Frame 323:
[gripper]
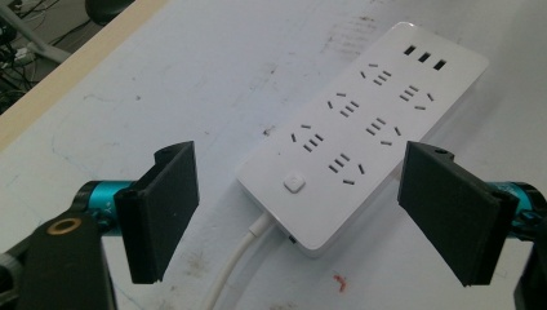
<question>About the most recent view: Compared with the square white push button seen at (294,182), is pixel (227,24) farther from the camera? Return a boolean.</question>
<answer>true</answer>
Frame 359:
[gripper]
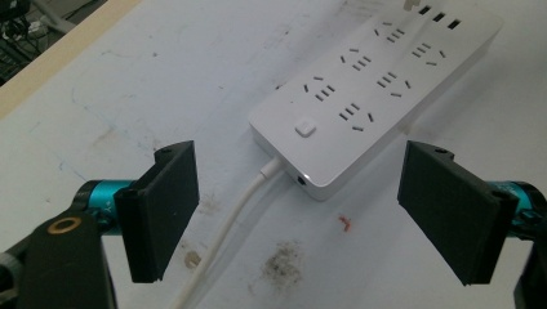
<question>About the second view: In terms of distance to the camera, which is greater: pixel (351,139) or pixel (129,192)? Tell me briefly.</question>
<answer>Pixel (351,139), it's more distant.</answer>
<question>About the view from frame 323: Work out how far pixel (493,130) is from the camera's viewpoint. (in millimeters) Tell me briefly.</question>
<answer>It's about 228mm away.</answer>
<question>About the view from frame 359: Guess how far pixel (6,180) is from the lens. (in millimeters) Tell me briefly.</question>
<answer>About 264mm.</answer>
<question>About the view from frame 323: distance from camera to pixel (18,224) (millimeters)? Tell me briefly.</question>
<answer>Estimated at 251mm.</answer>
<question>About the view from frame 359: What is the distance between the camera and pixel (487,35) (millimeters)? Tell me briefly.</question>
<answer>It's 224mm away.</answer>
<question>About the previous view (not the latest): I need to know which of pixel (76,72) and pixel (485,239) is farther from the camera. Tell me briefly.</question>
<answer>My answer is pixel (76,72).</answer>
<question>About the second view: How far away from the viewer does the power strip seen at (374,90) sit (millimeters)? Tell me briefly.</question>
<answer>The power strip seen at (374,90) sits about 215mm away.</answer>
